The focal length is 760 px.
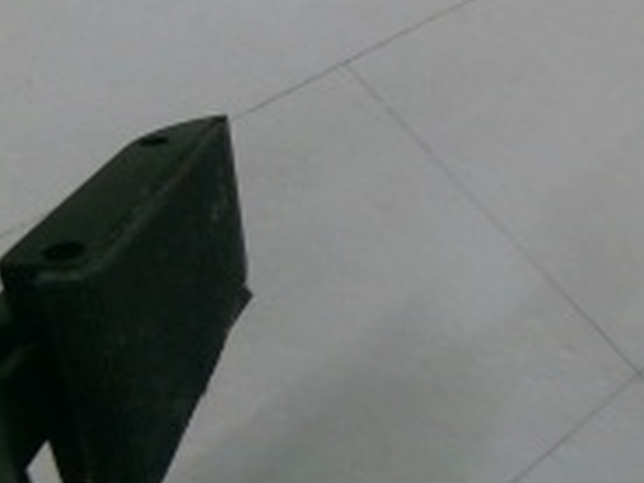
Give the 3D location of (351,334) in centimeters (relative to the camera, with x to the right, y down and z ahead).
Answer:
(0.6, 1.7, 13.8)

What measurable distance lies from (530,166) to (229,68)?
69mm

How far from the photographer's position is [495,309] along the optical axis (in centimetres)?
13.9

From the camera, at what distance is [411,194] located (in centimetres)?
15.3

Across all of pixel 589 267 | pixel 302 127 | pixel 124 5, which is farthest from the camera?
pixel 124 5

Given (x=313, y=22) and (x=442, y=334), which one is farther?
(x=313, y=22)

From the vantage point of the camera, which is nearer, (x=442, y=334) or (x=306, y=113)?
(x=442, y=334)

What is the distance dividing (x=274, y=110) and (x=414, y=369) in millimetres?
65

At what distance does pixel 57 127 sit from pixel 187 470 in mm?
77

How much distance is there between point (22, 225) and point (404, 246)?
7.1 centimetres

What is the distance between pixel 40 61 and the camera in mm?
175

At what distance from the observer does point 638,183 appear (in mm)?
152

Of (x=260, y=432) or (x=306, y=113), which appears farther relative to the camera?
(x=306, y=113)

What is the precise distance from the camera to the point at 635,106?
0.16 meters

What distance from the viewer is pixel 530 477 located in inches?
4.85

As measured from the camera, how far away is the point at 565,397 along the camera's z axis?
130 millimetres

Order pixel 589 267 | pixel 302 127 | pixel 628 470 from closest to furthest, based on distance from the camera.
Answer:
1. pixel 628 470
2. pixel 589 267
3. pixel 302 127

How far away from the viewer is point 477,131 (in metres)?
0.16

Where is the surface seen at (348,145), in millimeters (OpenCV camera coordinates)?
(6, -20, 160)

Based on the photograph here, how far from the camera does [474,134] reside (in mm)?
160

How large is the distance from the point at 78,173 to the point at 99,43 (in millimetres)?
35

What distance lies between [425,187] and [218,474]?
0.219 feet

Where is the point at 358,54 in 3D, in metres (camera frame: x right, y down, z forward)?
(0.009, -0.043, 0.174)
